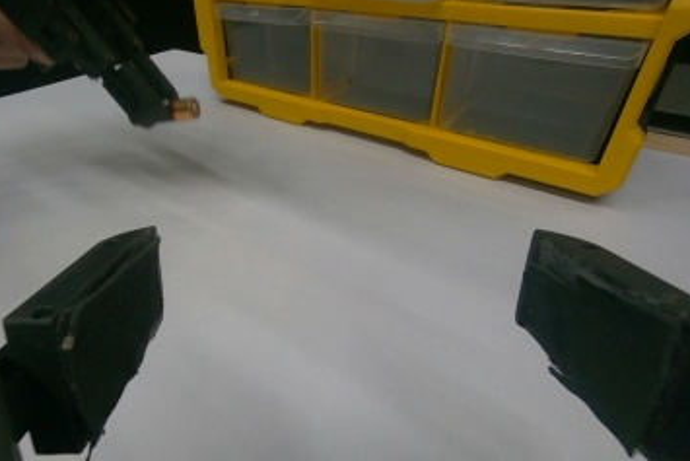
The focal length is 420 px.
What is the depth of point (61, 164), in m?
0.378
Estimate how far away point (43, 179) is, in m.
0.359
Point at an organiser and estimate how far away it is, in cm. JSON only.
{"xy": [504, 82], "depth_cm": 29.9}
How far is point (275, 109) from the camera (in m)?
0.432
